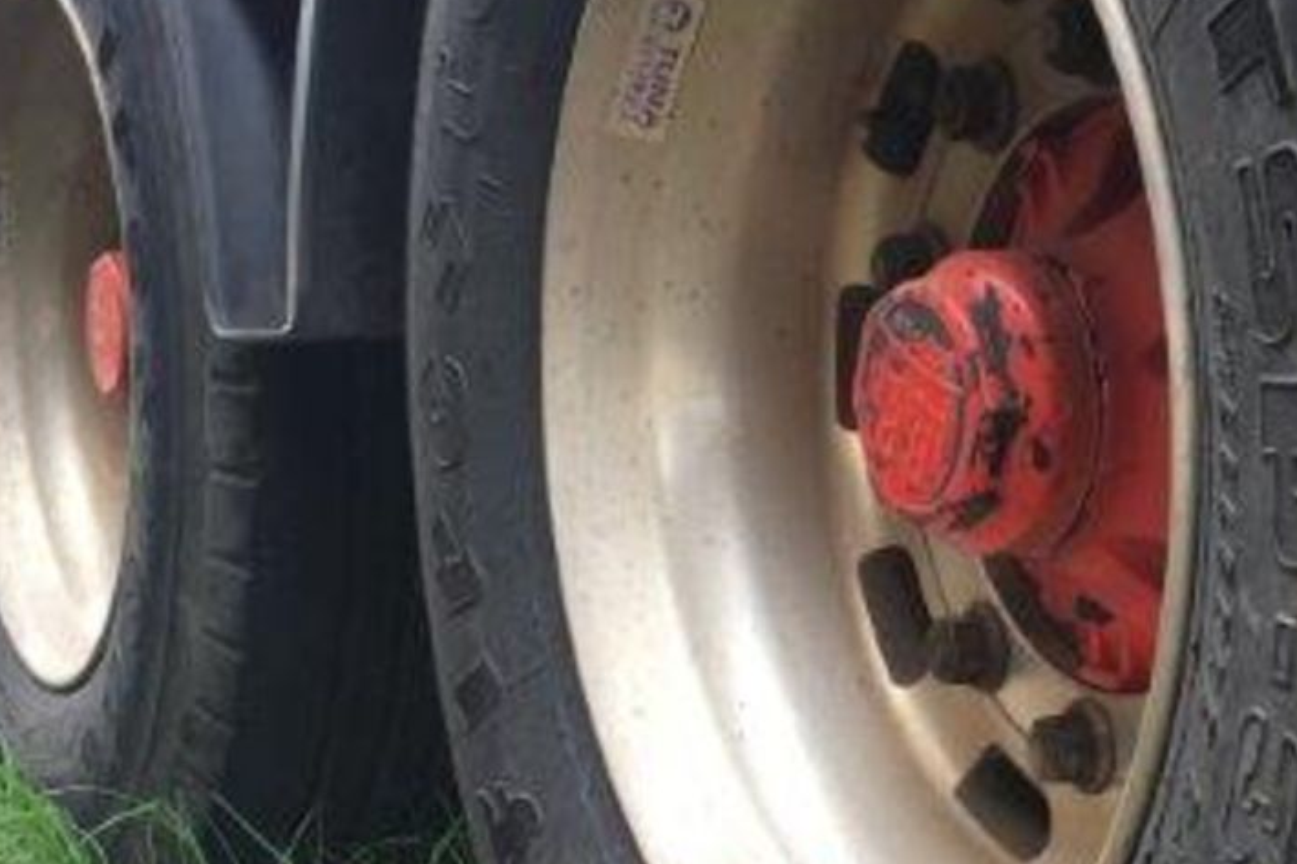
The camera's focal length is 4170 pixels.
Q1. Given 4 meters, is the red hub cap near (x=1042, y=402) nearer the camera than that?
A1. yep

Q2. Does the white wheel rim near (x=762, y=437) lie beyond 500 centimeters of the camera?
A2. nope

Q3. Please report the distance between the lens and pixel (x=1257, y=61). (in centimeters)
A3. 146.7 centimeters, roughly.

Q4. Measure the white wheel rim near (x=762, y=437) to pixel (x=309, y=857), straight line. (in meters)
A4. 0.502 meters

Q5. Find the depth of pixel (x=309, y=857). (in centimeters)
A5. 226.3 centimeters from the camera.

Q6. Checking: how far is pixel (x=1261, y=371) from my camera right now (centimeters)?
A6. Maybe 148.5 centimeters.

